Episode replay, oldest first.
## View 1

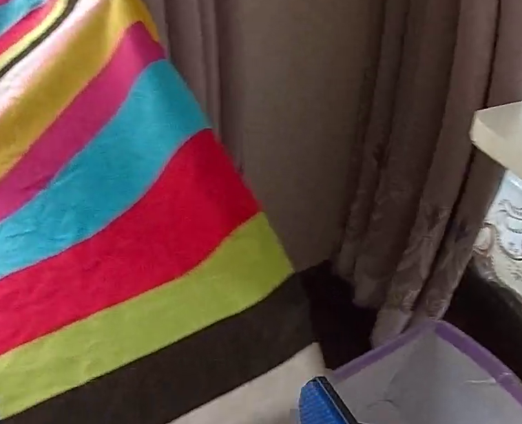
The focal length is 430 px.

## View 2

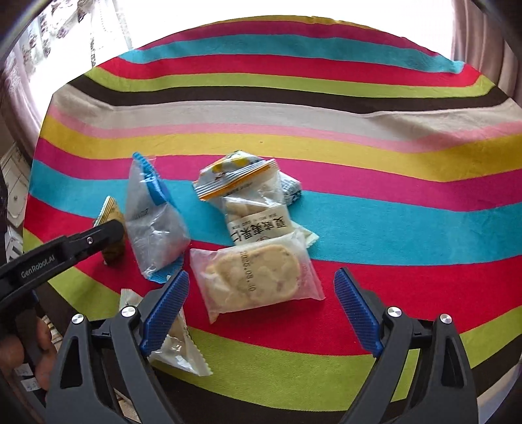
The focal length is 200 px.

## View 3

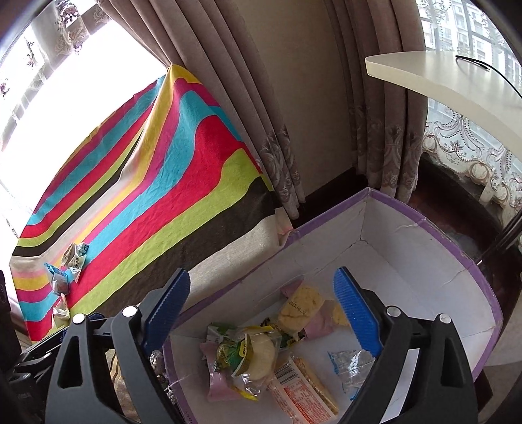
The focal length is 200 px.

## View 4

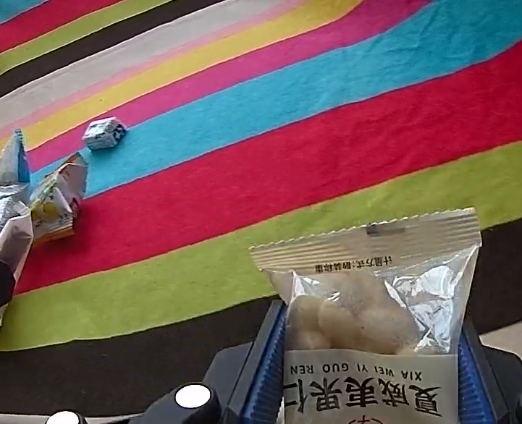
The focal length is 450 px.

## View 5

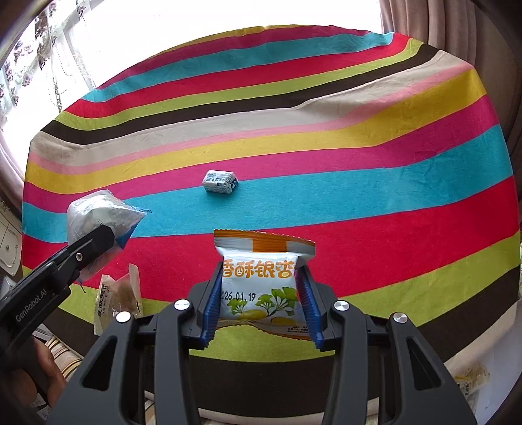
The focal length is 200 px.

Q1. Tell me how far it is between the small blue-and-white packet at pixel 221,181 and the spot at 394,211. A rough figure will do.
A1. approximately 180 mm

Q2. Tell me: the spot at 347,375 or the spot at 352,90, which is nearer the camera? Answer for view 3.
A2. the spot at 347,375

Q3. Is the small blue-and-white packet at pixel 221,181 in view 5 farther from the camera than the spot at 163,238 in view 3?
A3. no

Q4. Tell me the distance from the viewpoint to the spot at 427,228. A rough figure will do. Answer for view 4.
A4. approximately 111 mm

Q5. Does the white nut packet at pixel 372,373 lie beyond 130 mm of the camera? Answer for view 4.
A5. no

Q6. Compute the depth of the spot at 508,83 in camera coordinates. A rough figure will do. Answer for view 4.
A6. approximately 209 mm

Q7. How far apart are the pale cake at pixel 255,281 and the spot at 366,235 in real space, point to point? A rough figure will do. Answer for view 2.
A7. approximately 98 mm

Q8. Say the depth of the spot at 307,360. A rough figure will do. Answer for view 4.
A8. approximately 103 mm

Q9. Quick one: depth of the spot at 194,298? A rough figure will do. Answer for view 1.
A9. approximately 259 mm

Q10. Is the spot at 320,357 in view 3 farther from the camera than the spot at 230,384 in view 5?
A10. yes

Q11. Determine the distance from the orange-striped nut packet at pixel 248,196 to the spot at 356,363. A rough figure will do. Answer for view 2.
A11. approximately 144 mm

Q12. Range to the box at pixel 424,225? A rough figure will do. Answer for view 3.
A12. approximately 161 mm

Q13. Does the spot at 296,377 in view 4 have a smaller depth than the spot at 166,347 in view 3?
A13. yes

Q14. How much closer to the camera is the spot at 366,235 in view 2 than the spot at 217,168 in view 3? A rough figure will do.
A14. 86 mm

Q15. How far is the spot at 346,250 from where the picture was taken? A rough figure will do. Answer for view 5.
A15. approximately 157 mm

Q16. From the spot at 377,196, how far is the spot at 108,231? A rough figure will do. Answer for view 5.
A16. approximately 245 mm

